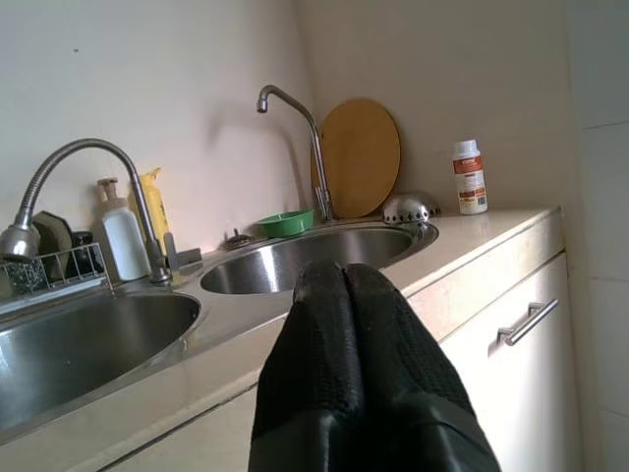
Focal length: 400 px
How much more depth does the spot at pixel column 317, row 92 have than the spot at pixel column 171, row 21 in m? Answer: ~0.203m
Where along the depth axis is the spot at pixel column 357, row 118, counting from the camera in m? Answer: ~0.940m
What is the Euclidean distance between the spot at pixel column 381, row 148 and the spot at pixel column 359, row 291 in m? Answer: ~0.853m
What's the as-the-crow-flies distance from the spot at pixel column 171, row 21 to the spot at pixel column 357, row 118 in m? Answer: ~0.452m
